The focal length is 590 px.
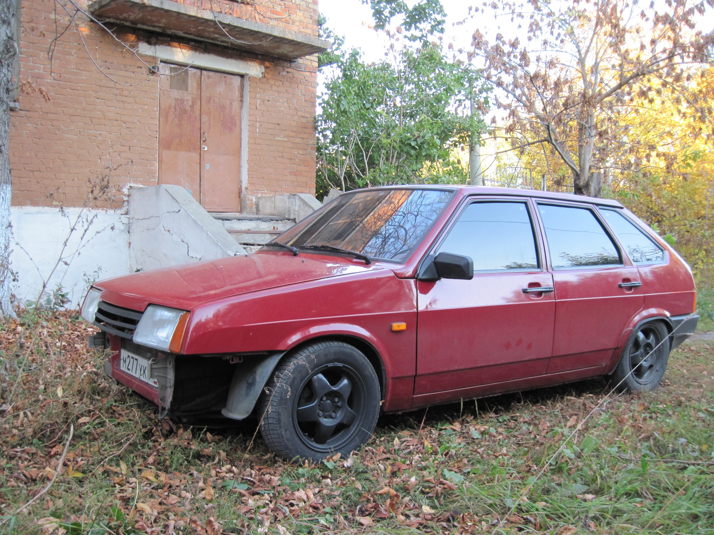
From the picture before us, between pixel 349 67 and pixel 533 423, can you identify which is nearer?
pixel 533 423

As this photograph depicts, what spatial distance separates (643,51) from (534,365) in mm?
8874

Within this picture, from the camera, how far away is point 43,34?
8.10 metres

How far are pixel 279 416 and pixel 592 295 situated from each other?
2639mm

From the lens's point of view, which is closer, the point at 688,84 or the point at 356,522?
the point at 356,522

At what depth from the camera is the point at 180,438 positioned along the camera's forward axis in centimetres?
334

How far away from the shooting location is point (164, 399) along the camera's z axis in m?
3.07

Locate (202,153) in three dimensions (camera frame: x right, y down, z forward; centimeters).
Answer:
(-260, -193, 999)

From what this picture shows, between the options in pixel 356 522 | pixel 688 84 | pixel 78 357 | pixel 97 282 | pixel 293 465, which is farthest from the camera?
pixel 688 84

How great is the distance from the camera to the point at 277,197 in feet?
33.6

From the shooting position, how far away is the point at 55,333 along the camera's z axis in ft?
18.8

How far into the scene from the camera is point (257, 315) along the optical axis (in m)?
3.00

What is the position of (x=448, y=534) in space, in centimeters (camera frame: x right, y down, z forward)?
(39, 113, 252)

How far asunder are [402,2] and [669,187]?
770cm

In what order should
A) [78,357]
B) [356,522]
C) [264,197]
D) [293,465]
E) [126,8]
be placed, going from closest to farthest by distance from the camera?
[356,522], [293,465], [78,357], [126,8], [264,197]

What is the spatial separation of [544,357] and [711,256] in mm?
10071

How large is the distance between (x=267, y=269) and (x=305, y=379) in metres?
0.76

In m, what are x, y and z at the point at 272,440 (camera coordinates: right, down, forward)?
(-0.44, 0.89, 3.06)

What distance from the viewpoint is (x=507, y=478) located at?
300cm

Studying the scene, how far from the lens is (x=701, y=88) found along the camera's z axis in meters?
11.2

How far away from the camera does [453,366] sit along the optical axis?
12.3ft

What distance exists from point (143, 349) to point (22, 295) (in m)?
5.72
